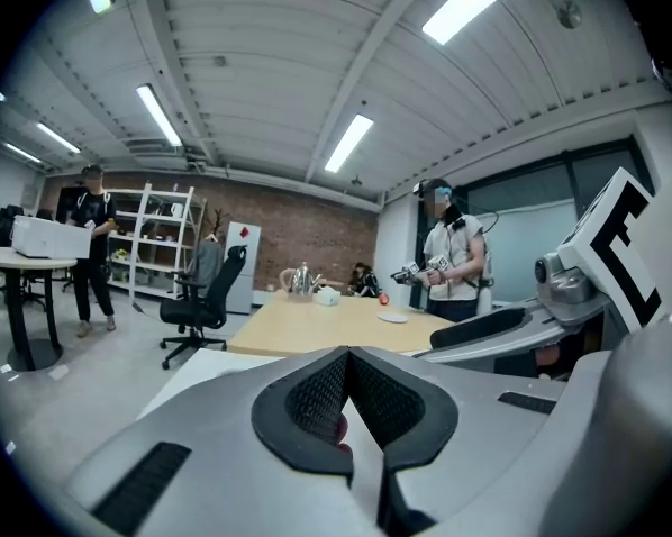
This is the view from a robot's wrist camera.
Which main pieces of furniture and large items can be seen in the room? Tables, an office chair, white shelves, a white fridge-like cabinet and a white box
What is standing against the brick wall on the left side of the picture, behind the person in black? It is a white shelving unit with items on its shelves.
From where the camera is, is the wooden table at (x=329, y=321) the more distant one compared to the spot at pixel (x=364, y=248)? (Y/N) N.
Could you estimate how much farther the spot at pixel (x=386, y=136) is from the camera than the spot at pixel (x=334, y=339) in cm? 140
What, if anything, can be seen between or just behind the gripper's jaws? A small part of something reddish shows by the jaws, but it isn't clear whether they are holding it.
